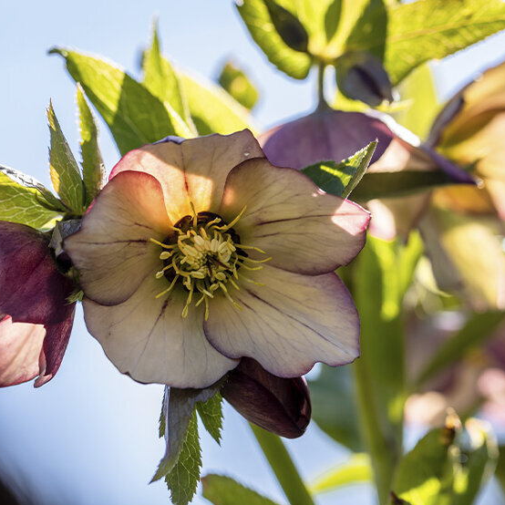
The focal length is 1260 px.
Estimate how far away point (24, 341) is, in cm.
29.2
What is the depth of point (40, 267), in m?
0.276
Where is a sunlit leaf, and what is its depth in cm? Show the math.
Position in the image: (124, 101)
Endpoints: (53, 48), (191, 136)
Size in pixels = √((191 − 53)² + (136 − 48)²) = 164 px
True size ≈ 4.1 cm
Depth = focal length × true size ÷ size in pixels = 1260 × 4.1 ÷ 164 = 31.5 cm
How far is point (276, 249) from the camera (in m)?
0.300
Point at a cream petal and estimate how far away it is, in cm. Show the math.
Position in the image: (157, 337)
Endpoints: (82, 303), (224, 372)
Size in pixels = √((224 − 82)² + (372 − 303)²) = 158 px
True size ≈ 3.6 cm
Depth = focal length × true size ÷ size in pixels = 1260 × 3.6 ÷ 158 = 28.7 cm
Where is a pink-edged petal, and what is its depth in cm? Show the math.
Position in the image: (286, 323)
Endpoints: (206, 321), (357, 324)
Size in pixels = √((357 − 206)² + (324 − 321)²) = 151 px
True size ≈ 3.5 cm
Depth = focal length × true size ÷ size in pixels = 1260 × 3.5 ÷ 151 = 29.2 cm
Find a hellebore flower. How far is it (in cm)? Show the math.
Position in the image: (215, 264)
Endpoints: (65, 242), (344, 286)
Size in pixels = √((344 − 65)² + (286 − 242)²) = 282 px
True size ≈ 6.6 cm
Depth = focal length × true size ÷ size in pixels = 1260 × 6.6 ÷ 282 = 29.5 cm
